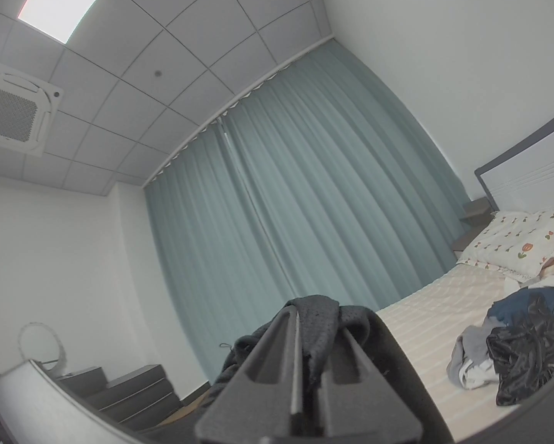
* **the point at (447, 120) depth value:** 3.1 ft
* **the point at (195, 49) distance to camera:** 4.5 ft
* **extra depth of the point at (168, 191) over the point at (336, 287):** 3.1 ft
* **viewer distance to the point at (341, 73):** 5.4 ft
* **nearer to lens (the point at (183, 351) / the point at (304, 39)):** the point at (304, 39)
* **the point at (304, 39) distance from the point at (168, 191):** 8.3 ft
* **spatial distance the point at (447, 120) to the point at (183, 351):** 11.1 ft
